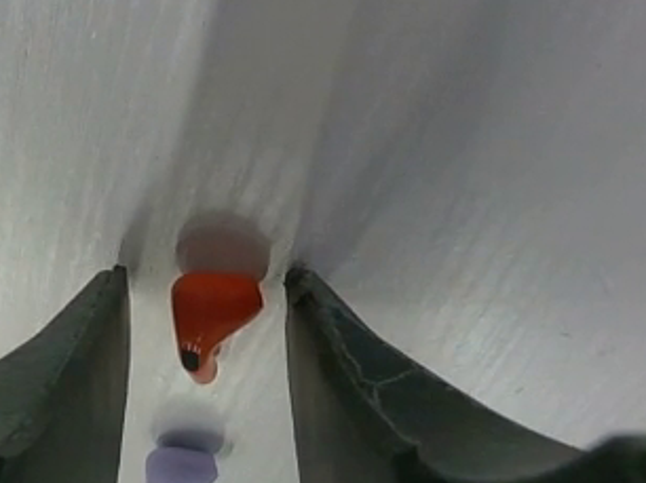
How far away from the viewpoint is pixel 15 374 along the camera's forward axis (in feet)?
0.306

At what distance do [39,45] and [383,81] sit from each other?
0.051 meters

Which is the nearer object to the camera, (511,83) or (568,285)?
(511,83)

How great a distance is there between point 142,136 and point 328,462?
0.191ft

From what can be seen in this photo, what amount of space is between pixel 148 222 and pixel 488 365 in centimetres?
7.2

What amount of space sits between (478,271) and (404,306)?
0.61 inches

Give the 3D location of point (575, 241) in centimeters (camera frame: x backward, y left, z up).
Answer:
(-14.3, -4.1, 0.0)

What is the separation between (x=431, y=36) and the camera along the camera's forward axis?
0.381 ft

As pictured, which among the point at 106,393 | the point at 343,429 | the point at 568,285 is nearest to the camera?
the point at 343,429

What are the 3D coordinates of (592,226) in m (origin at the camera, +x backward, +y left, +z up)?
(-0.141, -0.043, 0.003)

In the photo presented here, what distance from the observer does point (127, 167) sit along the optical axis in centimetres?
13.2

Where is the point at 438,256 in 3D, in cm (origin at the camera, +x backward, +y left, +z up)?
(-14.6, -1.9, -0.2)

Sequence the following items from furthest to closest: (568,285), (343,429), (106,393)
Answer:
1. (568,285)
2. (106,393)
3. (343,429)

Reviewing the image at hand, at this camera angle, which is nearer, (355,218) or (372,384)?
(372,384)

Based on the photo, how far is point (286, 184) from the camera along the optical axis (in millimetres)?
135

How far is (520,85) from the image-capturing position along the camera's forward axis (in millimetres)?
122

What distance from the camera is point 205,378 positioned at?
0.526 feet

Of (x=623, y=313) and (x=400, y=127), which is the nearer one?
(x=400, y=127)

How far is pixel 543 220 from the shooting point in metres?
0.140

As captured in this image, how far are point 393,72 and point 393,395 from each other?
0.050 metres

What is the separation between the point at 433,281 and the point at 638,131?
0.042 metres

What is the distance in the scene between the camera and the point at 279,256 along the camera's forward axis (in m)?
0.146

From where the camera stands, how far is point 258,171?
0.436 ft
